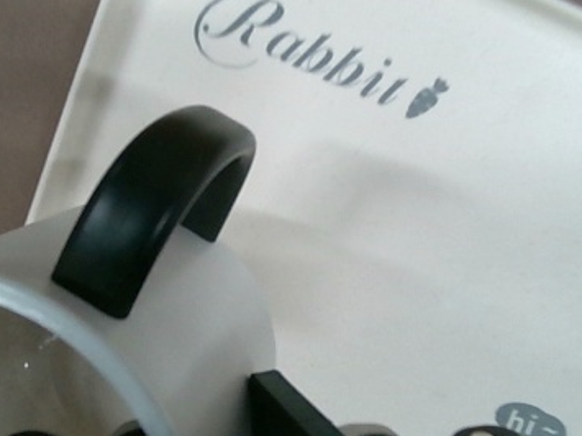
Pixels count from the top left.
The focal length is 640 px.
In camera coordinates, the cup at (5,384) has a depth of 18 cm.
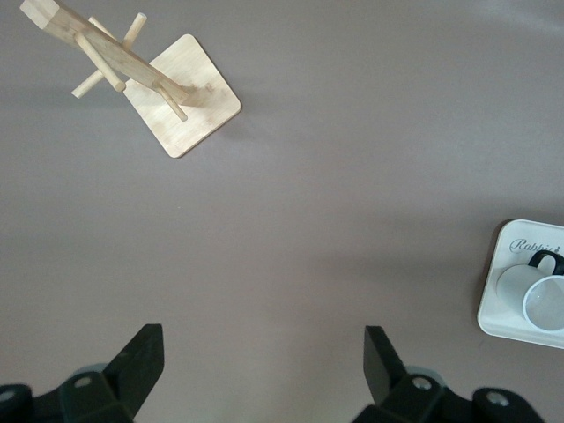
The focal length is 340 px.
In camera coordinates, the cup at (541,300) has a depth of 62 cm.
